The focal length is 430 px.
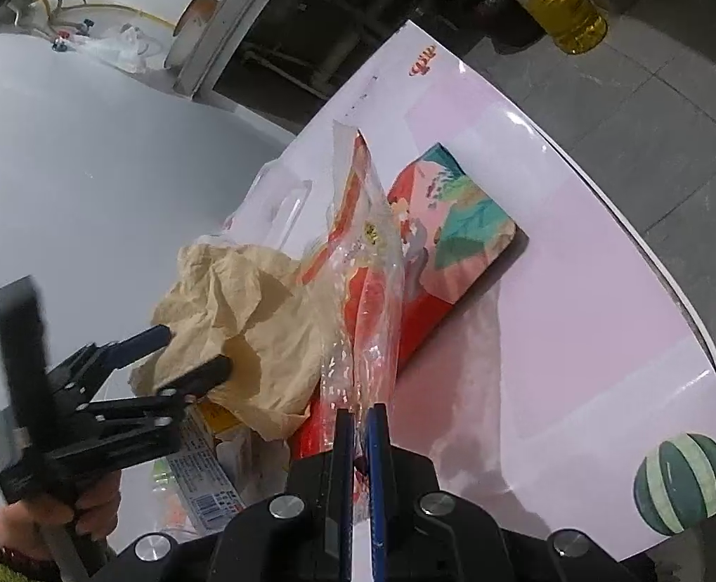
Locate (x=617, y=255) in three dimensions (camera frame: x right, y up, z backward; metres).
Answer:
(0.094, 0.014, -0.137)

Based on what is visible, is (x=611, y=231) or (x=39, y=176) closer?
(x=611, y=231)

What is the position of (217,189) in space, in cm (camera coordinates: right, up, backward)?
(-35.0, 25.7, -102.5)

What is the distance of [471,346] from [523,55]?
123.7cm

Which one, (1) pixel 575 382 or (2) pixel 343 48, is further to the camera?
(2) pixel 343 48

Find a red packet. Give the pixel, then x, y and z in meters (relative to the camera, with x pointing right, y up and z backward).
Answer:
[452,232], at (0.045, 0.028, -0.200)

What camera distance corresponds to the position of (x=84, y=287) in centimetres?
63.3

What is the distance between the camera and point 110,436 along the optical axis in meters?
0.192

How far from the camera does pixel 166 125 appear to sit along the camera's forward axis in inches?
40.71

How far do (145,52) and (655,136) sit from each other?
133.1cm

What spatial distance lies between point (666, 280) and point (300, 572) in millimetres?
135

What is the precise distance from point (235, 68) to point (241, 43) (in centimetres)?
29.1

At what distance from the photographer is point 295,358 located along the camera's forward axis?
276 millimetres

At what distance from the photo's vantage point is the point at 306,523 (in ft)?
0.247

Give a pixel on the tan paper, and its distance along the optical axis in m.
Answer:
[249,330], 0.293 m

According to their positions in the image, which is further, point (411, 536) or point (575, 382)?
point (575, 382)

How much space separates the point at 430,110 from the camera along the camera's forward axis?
0.317 meters

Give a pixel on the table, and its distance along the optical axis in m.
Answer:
(571, 289), 0.150 m

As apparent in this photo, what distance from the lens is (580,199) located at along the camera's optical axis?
0.162 m

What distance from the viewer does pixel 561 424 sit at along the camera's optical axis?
0.130m
